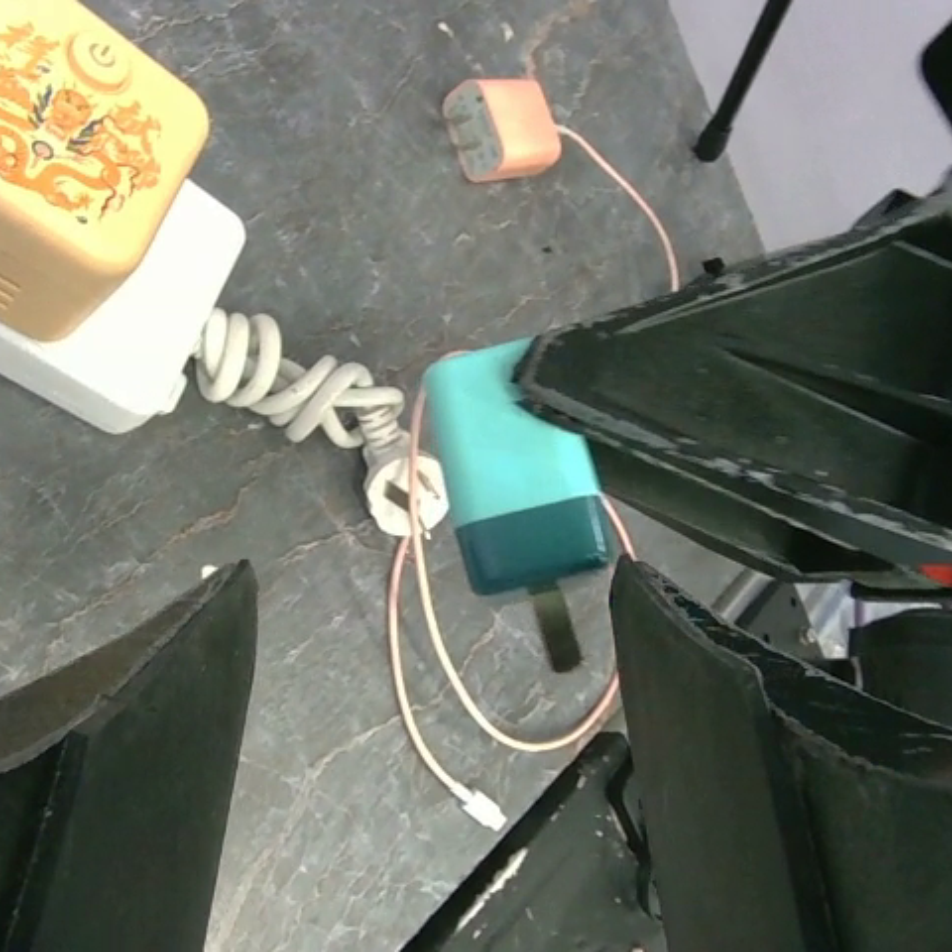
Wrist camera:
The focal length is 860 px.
Coming at the orange socket block located at (500, 123) from the side opposite the short white power strip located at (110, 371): is that the left or right in the camera image?
Answer:
right
After swapping the short white power strip with the orange socket block located at (500, 123), is the orange socket block located at (500, 123) on the right or left side of the short white power strip, as seen by the camera?
Answer:
left
If the arm drove the camera straight at either of the short white power strip or the orange socket block located at (500, 123) at the same speed, which would leave more time to stop before impact?
Answer:
the orange socket block
If the photo is trimmed a little at a time from the bottom, which of the short white power strip or the orange socket block located at (500, 123) gets cut off first?
Answer:
the short white power strip
To get the short white power strip sharp after focusing on the orange socket block located at (500, 123), would the focus have to move farther out?
Answer:
no
